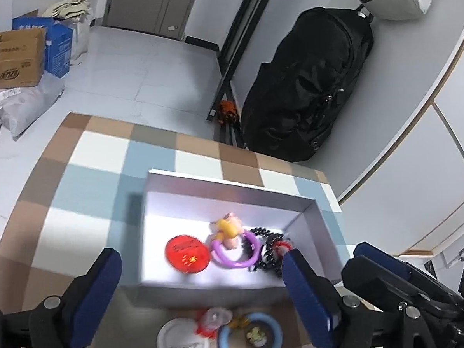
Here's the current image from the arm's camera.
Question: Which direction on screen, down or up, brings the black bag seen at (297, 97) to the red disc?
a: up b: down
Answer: b

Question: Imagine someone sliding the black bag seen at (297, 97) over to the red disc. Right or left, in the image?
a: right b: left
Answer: b

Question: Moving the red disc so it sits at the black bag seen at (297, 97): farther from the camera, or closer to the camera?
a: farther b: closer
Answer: a

